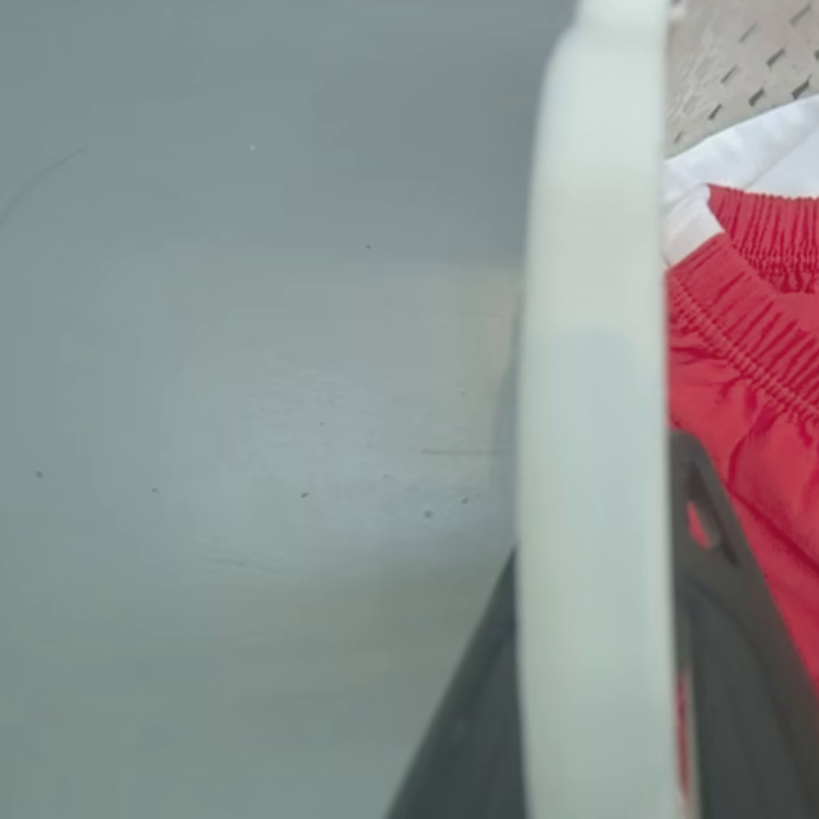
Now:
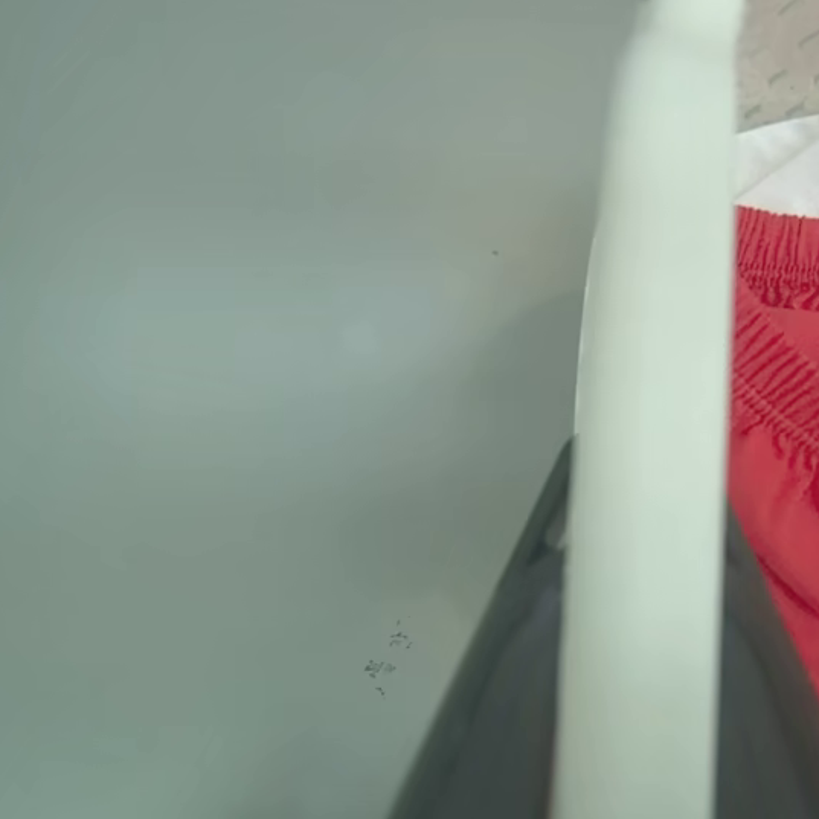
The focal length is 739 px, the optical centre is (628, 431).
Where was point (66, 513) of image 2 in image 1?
out of view
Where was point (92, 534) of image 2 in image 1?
out of view
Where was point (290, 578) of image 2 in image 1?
out of view
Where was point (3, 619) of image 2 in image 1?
out of view
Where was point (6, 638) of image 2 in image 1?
out of view
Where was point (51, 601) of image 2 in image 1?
out of view
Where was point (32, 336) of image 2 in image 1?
out of view
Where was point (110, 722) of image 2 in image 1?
out of view
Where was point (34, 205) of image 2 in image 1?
out of view
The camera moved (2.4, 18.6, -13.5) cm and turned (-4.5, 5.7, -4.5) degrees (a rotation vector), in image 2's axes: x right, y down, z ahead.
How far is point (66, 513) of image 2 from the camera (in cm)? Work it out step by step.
In image 1: out of view, so can't triangulate
Depth ≈ 26.8 cm
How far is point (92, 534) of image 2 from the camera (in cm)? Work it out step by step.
In image 1: out of view, so can't triangulate
Depth ≈ 26.9 cm
